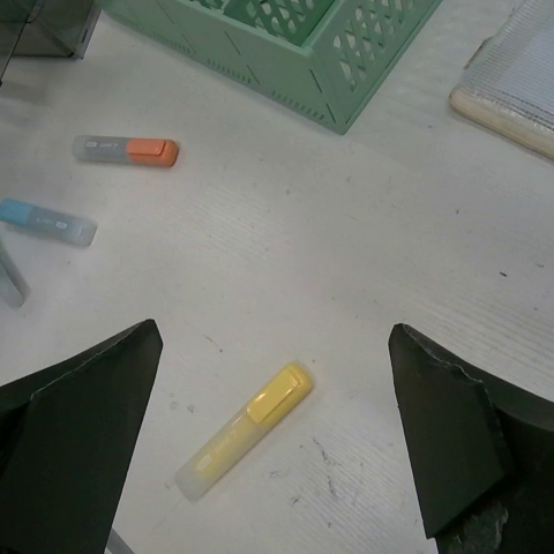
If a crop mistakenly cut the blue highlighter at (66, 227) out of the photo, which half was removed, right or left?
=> Left
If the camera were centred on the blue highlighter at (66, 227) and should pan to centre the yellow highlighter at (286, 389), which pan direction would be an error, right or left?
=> Left
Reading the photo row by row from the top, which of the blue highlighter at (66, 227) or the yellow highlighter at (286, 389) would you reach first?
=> The blue highlighter
